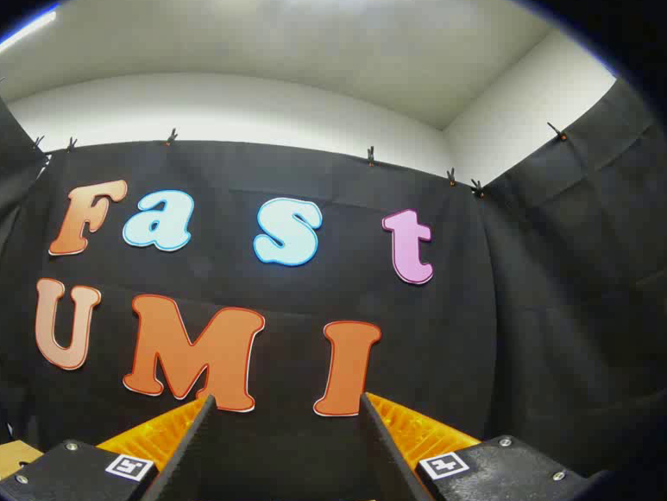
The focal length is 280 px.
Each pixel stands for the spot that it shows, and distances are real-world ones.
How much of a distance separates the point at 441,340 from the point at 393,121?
2231mm

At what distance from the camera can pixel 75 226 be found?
66.3 centimetres

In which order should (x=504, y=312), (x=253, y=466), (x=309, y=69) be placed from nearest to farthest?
(x=253, y=466) → (x=504, y=312) → (x=309, y=69)

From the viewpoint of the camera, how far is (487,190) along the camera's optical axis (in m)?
1.18

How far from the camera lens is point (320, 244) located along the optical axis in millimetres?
826

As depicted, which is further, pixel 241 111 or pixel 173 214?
pixel 241 111

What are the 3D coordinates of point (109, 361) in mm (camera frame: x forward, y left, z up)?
(515, 585, -323)

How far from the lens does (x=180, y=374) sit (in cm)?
54.9

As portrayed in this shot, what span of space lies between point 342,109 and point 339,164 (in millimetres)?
1467

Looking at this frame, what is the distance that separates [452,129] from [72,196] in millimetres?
2878

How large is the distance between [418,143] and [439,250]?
170.6 centimetres

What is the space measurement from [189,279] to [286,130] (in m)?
1.56

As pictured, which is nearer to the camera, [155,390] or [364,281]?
[155,390]

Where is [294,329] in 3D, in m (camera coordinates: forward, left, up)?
(0.679, 0.095, -0.226)

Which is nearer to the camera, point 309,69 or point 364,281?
point 364,281

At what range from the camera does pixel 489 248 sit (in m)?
1.03

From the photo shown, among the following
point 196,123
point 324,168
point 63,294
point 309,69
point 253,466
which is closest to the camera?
point 253,466

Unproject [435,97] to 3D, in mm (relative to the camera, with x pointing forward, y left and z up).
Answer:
(2109, -980, 1618)

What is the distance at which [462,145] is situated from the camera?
218.3 centimetres

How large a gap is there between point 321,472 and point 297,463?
0.08 meters

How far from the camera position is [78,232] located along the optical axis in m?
0.66

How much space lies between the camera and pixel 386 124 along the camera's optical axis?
2207mm

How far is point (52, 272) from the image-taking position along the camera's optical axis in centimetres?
56.6
